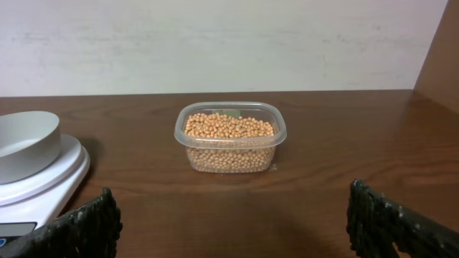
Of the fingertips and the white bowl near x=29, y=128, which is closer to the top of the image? the white bowl near x=29, y=128
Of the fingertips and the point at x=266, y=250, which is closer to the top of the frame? the fingertips
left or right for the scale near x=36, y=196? left
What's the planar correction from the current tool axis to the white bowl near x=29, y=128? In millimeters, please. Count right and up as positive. [-298, -74]
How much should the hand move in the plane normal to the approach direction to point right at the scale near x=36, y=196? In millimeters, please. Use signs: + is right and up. [-237, -125]
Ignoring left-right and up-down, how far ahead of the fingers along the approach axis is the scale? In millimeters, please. 150
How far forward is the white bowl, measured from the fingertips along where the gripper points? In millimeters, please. 240
